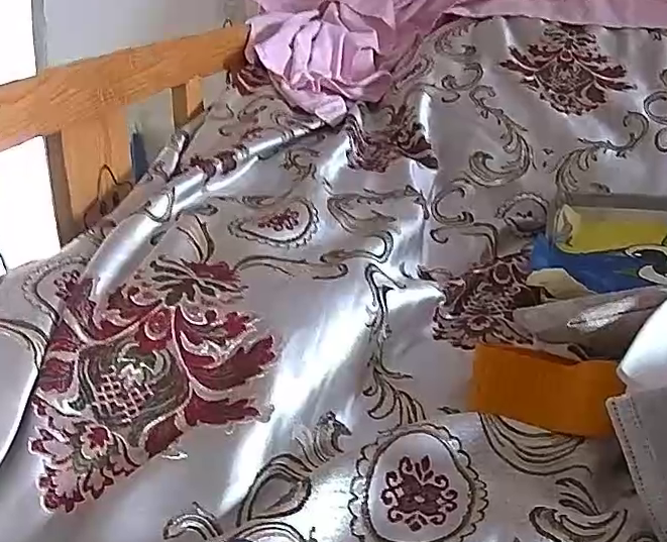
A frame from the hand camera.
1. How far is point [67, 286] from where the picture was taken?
Estimated at 45cm.
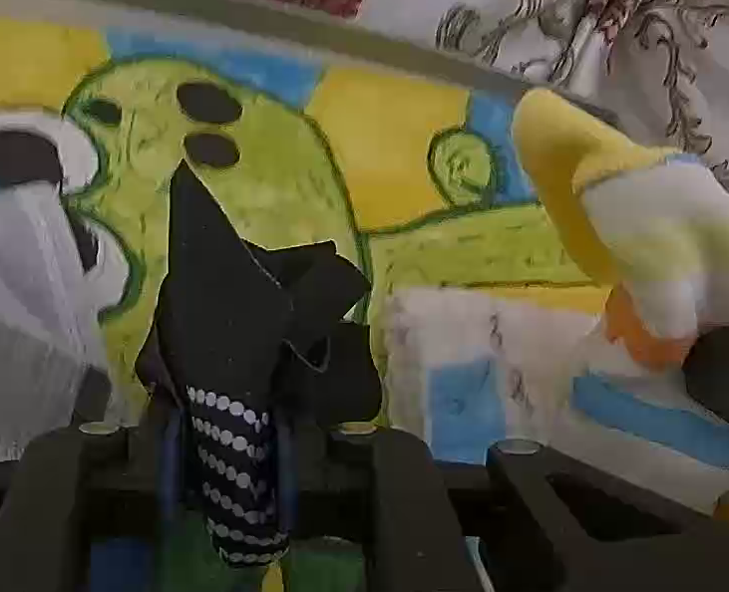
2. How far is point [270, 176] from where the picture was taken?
Estimated at 26cm.
